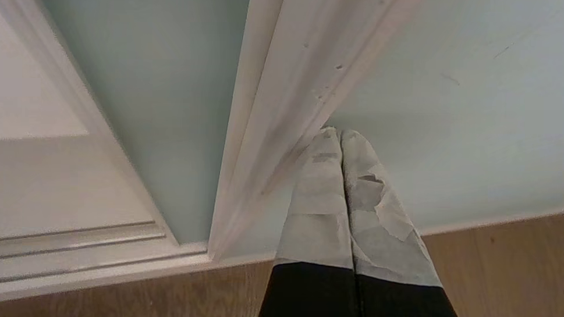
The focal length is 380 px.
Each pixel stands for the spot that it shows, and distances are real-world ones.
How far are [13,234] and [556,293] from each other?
1.380m

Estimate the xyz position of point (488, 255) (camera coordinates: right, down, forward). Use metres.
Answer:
(0.610, 0.286, 1.063)

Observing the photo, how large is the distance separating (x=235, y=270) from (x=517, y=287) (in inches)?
31.93

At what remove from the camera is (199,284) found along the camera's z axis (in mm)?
849

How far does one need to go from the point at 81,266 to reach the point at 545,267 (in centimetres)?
124.2

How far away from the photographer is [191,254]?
0.790 metres

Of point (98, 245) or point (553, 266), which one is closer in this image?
point (98, 245)

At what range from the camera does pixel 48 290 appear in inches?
28.99

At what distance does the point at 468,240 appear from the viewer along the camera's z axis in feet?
3.512

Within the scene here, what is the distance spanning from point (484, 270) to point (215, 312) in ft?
2.493

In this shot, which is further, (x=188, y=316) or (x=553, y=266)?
(x=553, y=266)

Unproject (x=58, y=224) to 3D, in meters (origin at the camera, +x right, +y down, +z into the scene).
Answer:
(-0.438, 0.129, 0.752)

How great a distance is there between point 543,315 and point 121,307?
1.110 metres

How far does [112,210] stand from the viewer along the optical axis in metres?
0.786

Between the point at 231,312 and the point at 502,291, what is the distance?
76.1 cm

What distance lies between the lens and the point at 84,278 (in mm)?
739

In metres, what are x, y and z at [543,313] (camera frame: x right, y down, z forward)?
(0.744, 0.443, 1.011)

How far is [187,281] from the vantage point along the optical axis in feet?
2.767

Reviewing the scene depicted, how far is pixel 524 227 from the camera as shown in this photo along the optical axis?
3.691ft

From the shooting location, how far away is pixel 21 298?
76.4 centimetres
